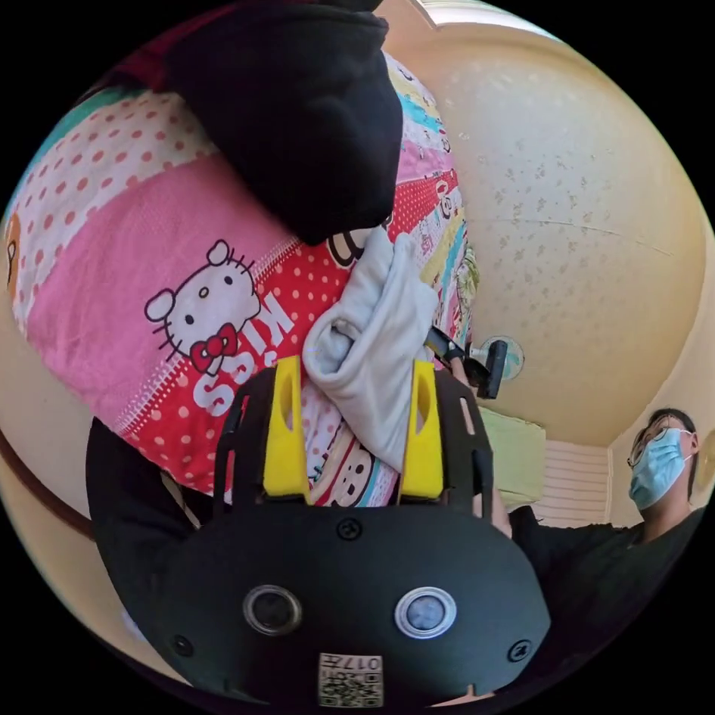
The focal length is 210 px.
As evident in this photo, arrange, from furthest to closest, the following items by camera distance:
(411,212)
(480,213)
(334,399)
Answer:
(480,213) → (411,212) → (334,399)

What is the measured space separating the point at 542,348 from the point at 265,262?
88.76 inches

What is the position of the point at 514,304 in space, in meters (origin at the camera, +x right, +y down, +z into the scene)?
(1.293, -0.446, 1.448)

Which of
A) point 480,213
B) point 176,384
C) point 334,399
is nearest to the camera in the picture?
point 176,384

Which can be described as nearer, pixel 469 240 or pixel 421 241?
pixel 421 241

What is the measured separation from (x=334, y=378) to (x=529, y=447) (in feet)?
9.693

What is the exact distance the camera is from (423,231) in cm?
53.4

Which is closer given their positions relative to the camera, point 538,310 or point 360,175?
point 360,175

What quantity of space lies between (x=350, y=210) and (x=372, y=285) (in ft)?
0.369

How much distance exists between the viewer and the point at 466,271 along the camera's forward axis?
3.878 feet

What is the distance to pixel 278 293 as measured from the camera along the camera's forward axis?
0.197 meters

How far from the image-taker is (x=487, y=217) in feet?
3.757

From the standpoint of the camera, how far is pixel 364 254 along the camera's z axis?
288 mm

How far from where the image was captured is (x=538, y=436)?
200.6cm

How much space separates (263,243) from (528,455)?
305.3cm

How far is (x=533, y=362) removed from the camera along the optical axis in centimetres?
166.9

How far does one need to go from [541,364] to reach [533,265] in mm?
1015

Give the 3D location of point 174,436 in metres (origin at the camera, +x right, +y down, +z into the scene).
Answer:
(-0.147, 0.061, 0.126)

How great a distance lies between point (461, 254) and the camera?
3.885ft

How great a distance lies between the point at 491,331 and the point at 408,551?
2078mm

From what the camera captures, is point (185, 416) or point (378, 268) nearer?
point (185, 416)

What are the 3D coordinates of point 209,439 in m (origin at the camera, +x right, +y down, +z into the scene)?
(-0.126, 0.069, 0.148)

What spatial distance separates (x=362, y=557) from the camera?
39mm
